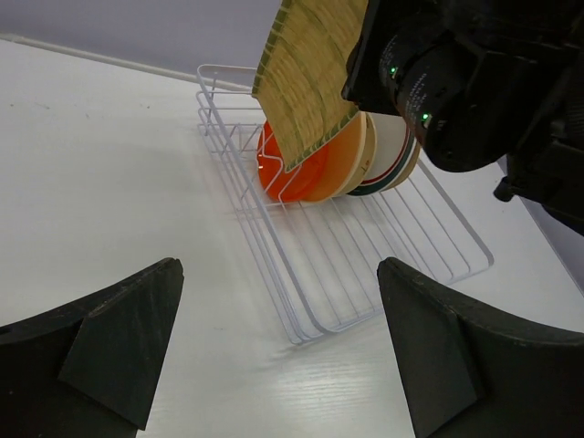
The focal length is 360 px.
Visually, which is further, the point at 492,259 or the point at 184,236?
the point at 492,259

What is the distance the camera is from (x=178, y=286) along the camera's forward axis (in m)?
0.148

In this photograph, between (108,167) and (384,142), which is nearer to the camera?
(108,167)

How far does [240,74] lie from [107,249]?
0.442 m

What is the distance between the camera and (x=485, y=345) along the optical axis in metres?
0.070

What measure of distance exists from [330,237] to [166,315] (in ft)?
1.422

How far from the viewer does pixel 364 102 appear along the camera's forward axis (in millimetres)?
278

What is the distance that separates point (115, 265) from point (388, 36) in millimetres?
359

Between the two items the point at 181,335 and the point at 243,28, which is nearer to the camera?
the point at 181,335

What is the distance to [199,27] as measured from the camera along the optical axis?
0.608 m

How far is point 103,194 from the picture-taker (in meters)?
0.448

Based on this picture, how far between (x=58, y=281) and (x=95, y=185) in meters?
0.135

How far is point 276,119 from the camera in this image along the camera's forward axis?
1.419 feet

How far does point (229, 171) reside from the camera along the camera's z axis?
1.809 ft

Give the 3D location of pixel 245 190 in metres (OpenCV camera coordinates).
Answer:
(-0.072, -0.050, 0.527)

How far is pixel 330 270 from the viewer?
0.516 metres

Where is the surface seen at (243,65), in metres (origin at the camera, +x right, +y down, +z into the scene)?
(-0.099, -0.304, 0.680)
